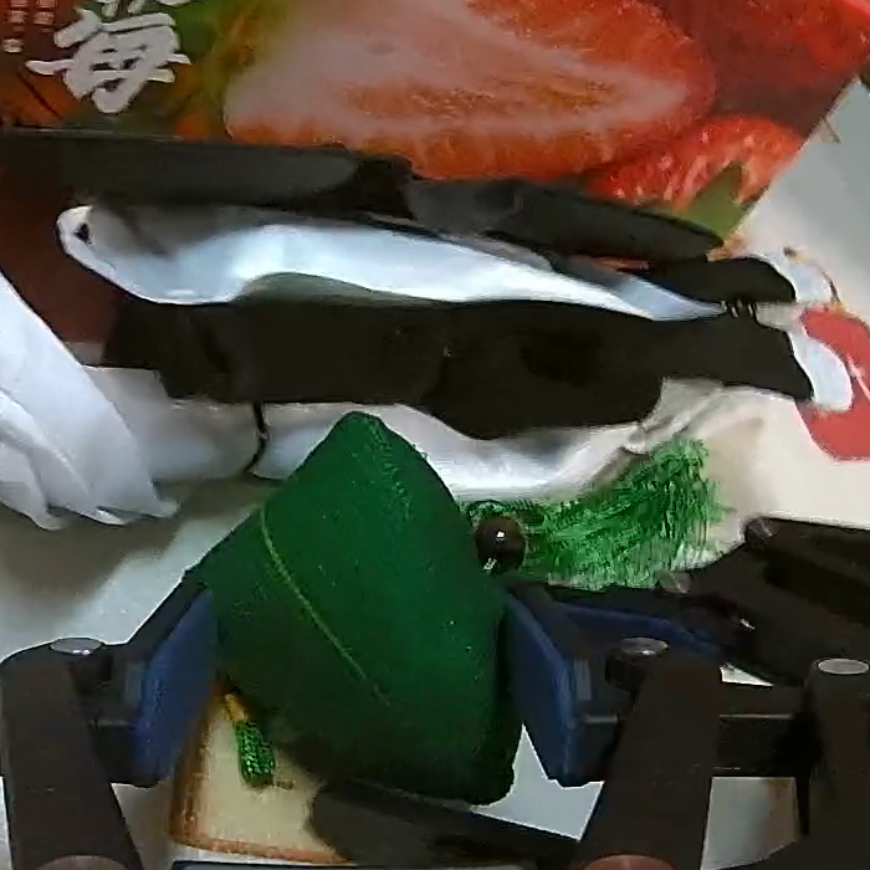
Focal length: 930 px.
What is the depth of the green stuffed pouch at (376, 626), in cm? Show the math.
Physical span ≈ 6.3 cm
Edge pixels: (259, 509), (512, 762)
Span in pixels = √((512 - 259)² + (762 - 509)²) = 358 px
Distance = focal length · physical span / span in pixels = 930 · 6.3 / 358 = 16.4 cm
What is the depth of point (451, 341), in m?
0.221
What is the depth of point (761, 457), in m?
0.298
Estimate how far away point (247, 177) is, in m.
0.200
